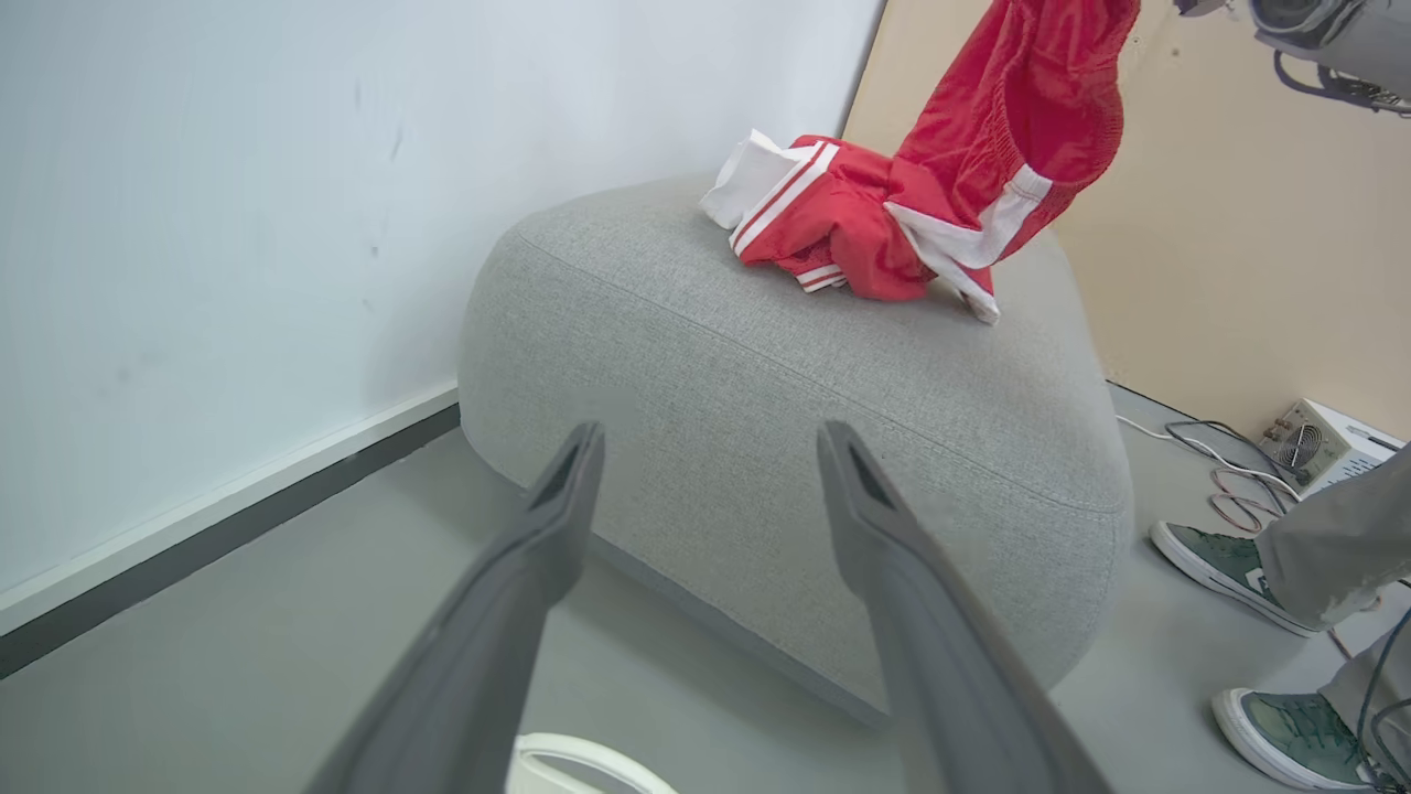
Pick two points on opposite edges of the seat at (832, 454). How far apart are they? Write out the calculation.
Physical span ≈ 52.0 cm
Opposite edges: (458, 389), (1134, 507)
Span in pixels = √((1134 - 458)² + (507 - 389)²) = 686 px
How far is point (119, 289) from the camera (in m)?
0.32
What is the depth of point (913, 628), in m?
0.08
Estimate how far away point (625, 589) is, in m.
0.54
